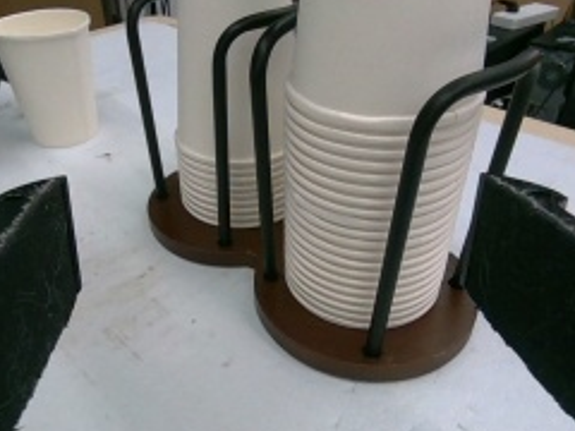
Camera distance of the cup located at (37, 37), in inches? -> 14.1 inches
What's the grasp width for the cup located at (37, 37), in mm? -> 61 millimetres
